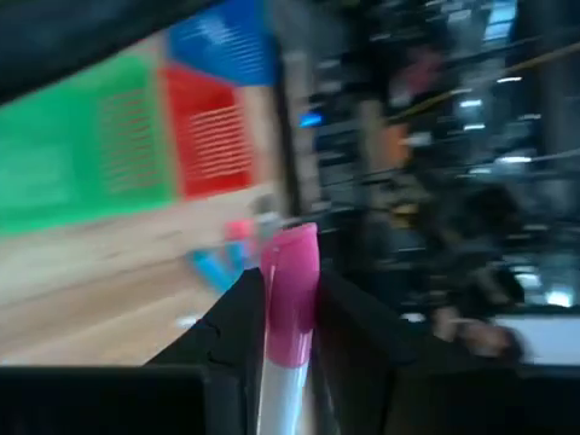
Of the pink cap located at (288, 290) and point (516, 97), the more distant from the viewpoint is point (516, 97).
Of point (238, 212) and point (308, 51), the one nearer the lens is point (238, 212).
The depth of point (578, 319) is 3.33 m.
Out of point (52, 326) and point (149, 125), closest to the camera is point (52, 326).
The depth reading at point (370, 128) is 1.88 m.
